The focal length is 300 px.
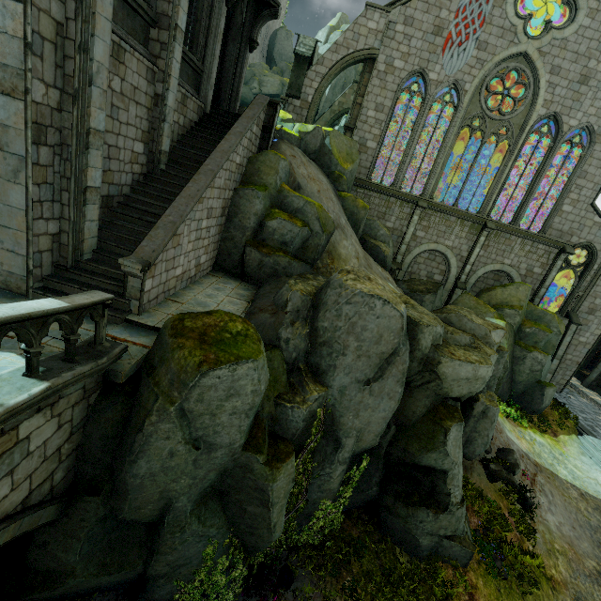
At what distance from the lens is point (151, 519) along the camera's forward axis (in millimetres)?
6273

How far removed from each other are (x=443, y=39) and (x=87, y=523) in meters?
26.7

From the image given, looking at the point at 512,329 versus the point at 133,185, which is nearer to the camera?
the point at 133,185

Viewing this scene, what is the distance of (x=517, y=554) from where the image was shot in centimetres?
1015

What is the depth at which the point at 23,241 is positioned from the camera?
666 centimetres

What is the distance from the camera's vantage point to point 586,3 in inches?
672

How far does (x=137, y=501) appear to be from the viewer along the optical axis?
5.85 meters

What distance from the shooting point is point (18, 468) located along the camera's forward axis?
14.2 feet

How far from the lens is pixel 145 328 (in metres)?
7.26

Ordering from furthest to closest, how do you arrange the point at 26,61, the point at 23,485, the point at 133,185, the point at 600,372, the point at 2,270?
the point at 600,372 > the point at 133,185 > the point at 2,270 > the point at 26,61 > the point at 23,485

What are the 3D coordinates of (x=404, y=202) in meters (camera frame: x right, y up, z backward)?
(7.22, 6.83, -20.92)

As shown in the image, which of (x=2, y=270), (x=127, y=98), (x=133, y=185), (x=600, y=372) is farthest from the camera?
(x=600, y=372)

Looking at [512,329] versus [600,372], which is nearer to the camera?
[512,329]

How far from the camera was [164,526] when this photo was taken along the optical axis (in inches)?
245

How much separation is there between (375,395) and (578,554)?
40.5 ft

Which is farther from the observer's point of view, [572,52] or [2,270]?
[572,52]

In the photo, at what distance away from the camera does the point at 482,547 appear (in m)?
10.4

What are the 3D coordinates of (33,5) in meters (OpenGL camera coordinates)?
(-4.75, 5.26, -5.35)

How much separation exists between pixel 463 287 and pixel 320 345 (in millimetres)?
17546

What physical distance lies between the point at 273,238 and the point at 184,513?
933 cm

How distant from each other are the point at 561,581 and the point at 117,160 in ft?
67.9

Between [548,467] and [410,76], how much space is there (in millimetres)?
23896

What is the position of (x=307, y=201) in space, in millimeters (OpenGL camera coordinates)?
(305, 4286, -13000)
